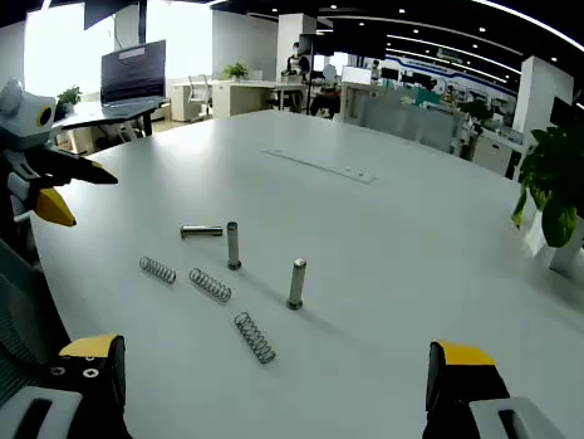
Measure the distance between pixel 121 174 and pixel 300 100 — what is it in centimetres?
399.9

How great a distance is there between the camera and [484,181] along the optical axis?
0.71 m

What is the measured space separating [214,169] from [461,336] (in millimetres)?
541

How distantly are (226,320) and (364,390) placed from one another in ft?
0.48

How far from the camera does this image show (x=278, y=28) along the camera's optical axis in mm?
5199

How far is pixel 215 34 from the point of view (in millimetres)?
3995

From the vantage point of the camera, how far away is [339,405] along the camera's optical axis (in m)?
0.17

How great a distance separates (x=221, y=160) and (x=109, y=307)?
451 millimetres

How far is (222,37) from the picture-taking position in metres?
4.14

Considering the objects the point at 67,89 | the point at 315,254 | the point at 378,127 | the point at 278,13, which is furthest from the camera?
the point at 278,13

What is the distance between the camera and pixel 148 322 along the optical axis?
0.22 metres

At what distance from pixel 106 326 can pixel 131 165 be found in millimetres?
479

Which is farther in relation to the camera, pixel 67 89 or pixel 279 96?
pixel 279 96

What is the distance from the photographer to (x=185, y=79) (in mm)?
3958

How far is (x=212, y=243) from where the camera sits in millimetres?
339

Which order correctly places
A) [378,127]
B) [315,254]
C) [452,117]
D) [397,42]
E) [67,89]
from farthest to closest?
[397,42]
[67,89]
[378,127]
[452,117]
[315,254]

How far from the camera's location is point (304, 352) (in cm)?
21.7

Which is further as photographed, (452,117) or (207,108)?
(207,108)

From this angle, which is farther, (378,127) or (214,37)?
(214,37)

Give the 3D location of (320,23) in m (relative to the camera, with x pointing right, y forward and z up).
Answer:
(0.744, 4.784, 4.404)

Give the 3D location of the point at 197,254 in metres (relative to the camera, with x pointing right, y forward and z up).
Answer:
(-0.117, 0.316, -0.045)

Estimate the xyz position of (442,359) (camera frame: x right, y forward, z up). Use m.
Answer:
(0.060, 0.081, -0.054)

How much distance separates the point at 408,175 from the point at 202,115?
4354 mm
